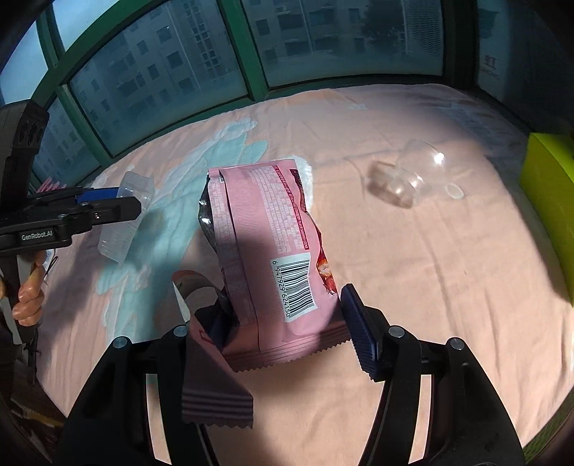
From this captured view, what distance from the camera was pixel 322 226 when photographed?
0.219 meters

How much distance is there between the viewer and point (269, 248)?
0.104m

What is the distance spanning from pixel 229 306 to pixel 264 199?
0.056 metres

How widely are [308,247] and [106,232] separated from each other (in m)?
0.175

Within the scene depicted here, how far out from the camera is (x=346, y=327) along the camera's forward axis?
107mm

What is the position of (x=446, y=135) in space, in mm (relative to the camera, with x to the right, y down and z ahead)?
(259, -158, 269)

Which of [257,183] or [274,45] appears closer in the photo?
[257,183]

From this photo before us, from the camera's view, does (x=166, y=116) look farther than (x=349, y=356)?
Yes

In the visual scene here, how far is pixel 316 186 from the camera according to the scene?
255mm

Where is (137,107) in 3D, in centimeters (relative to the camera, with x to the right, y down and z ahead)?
(-46.8, -38.5, 48.2)

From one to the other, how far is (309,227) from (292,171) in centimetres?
4.3

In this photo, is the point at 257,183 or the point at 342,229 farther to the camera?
the point at 342,229

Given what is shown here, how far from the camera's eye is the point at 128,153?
0.574 meters

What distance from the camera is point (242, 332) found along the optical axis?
0.091 metres

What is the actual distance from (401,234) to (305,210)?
121 mm

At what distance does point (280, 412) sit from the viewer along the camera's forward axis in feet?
0.403

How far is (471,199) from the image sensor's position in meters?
0.191

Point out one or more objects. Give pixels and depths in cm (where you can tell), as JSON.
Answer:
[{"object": "cup", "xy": [409, 179], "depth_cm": 19.1}, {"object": "pink snack wrapper", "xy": [266, 251], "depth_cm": 10.3}, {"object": "small clear lid", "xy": [453, 190]}]
